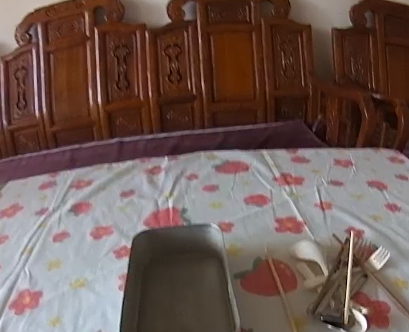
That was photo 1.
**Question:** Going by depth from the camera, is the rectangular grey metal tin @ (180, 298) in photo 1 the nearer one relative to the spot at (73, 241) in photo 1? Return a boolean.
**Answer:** true

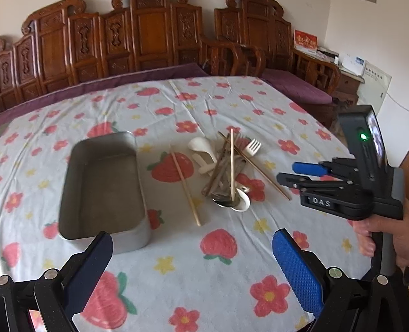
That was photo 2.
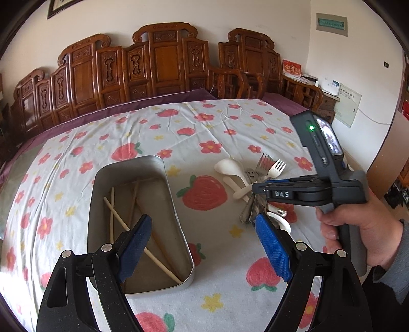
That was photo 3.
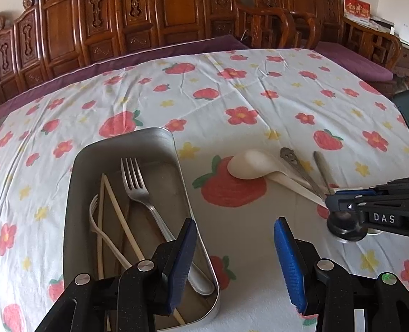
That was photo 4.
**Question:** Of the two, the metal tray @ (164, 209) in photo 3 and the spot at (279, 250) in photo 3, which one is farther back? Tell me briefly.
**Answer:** I think the metal tray @ (164, 209) in photo 3.

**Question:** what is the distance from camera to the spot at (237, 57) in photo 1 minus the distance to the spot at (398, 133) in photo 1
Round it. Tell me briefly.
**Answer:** 49 centimetres farther.

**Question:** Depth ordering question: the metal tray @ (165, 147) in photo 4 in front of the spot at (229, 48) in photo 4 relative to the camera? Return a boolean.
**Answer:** true

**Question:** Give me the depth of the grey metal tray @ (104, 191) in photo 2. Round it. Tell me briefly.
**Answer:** It's about 30 centimetres away.

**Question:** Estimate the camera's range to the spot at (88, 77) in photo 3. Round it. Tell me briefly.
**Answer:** 81 centimetres.

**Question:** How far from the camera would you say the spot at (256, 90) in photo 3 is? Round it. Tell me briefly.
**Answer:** Around 88 centimetres.

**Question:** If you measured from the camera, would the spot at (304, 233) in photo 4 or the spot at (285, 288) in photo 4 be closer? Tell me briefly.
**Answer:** Closer: the spot at (285, 288) in photo 4

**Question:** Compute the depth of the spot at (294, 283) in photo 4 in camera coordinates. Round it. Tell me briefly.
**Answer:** Close to 7 centimetres.

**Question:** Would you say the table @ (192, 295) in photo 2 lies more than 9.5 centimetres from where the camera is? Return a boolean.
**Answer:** true

